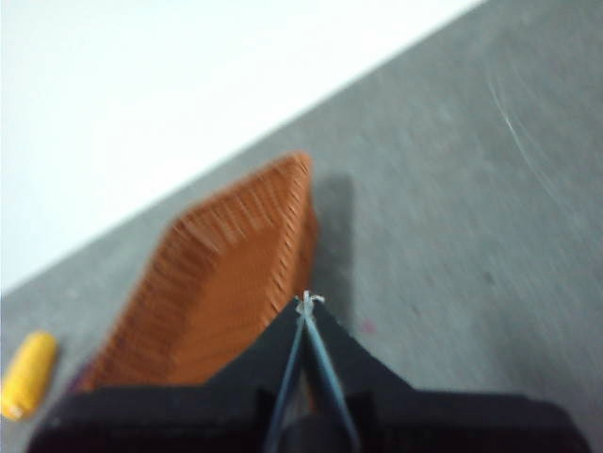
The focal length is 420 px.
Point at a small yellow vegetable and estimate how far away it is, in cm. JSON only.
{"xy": [28, 375], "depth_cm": 51.4}
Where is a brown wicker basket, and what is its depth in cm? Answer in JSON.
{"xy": [219, 284], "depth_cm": 44.1}
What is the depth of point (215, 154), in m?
0.774
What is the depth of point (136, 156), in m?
0.768
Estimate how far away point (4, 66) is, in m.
0.668
